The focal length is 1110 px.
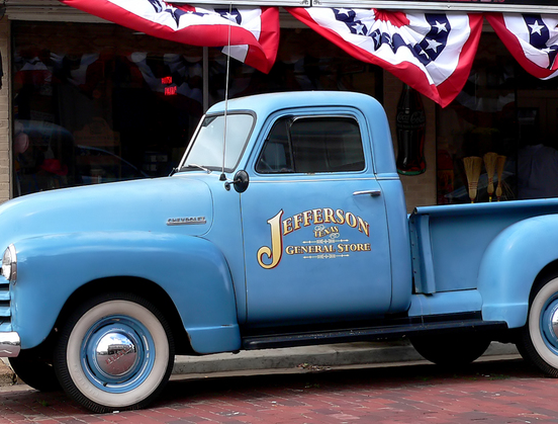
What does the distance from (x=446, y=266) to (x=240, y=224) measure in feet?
5.60

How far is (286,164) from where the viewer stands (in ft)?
26.6

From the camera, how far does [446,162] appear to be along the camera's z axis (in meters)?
13.5

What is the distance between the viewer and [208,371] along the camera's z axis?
9.37 meters

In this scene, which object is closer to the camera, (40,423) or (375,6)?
(40,423)

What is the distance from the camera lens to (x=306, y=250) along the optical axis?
7984 millimetres

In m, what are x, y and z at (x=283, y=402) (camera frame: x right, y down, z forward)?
(0.03, 1.34, 7.90)

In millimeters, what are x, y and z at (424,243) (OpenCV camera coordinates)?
(1093, 235, 8391)

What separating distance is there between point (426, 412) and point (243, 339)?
1.37 m

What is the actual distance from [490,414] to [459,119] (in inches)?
267

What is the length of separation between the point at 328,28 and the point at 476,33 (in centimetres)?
159

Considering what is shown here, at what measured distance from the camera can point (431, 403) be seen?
775cm

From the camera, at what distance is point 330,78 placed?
12845 mm

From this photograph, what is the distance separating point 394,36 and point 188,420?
4817 millimetres

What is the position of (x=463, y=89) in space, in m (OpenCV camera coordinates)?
(2.27, -1.50, 13.62)

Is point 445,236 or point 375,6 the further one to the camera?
point 375,6

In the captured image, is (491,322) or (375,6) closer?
(491,322)

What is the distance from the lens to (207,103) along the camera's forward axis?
1237 centimetres

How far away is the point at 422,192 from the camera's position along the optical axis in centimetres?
1337

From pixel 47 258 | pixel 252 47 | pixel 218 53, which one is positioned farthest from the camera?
pixel 218 53

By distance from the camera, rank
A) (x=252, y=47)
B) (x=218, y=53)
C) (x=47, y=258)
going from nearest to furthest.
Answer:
(x=47, y=258) < (x=252, y=47) < (x=218, y=53)

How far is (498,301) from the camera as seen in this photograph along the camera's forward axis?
8.40 metres

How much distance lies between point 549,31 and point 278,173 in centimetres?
439
